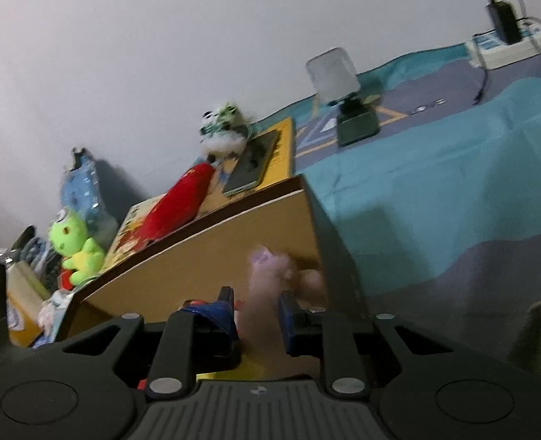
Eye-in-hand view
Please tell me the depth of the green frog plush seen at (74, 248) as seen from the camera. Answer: Around 61 centimetres.
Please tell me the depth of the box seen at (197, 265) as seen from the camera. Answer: Around 30 centimetres.
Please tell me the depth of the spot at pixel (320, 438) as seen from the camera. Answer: Around 4 centimetres.
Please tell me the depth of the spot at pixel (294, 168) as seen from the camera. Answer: Around 48 centimetres.
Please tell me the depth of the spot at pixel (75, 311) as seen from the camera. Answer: Around 31 centimetres.
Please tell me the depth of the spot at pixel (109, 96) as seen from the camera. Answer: Around 61 centimetres.
